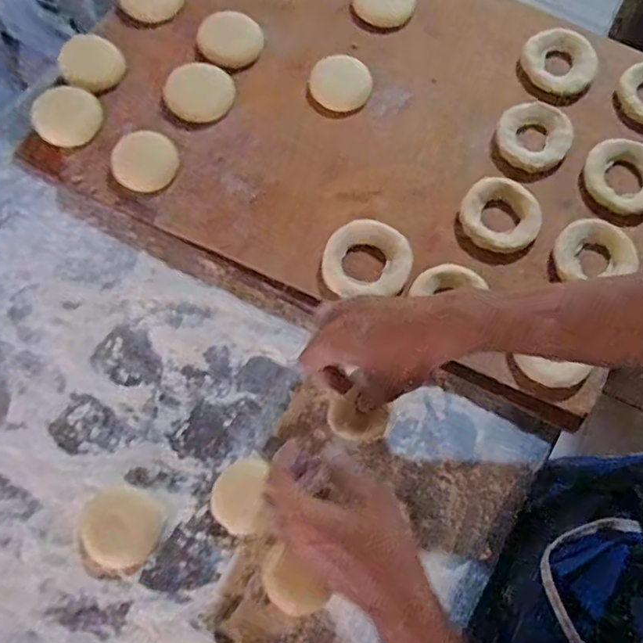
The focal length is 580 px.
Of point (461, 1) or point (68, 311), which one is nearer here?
point (68, 311)

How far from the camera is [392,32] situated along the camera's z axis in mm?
639

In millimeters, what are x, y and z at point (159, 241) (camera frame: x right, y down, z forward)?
(-151, -74, 595)

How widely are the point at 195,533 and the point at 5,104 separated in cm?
173.9

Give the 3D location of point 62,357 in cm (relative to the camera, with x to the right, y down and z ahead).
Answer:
(-22.4, 3.5, 55.0)

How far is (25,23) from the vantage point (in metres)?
1.709

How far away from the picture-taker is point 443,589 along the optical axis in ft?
1.440

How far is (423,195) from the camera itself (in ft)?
1.881

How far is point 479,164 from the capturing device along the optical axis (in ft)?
1.917

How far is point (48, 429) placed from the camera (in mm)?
523

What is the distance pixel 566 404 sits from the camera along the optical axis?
1.553 feet

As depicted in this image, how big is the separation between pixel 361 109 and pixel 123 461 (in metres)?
0.405

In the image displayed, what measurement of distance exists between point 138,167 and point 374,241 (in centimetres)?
23.6

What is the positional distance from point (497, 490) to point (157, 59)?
545 millimetres

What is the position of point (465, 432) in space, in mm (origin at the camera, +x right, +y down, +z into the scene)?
(129, 99, 494)

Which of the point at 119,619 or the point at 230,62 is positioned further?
the point at 230,62

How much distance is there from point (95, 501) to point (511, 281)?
400 mm

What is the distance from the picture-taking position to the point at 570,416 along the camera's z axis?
0.474m

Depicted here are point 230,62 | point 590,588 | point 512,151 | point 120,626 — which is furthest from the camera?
point 230,62

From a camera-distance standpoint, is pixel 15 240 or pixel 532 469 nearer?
pixel 532 469

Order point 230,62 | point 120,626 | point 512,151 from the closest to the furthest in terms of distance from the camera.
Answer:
point 120,626 → point 512,151 → point 230,62

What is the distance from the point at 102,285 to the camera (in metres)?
0.578

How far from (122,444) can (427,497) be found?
265 mm
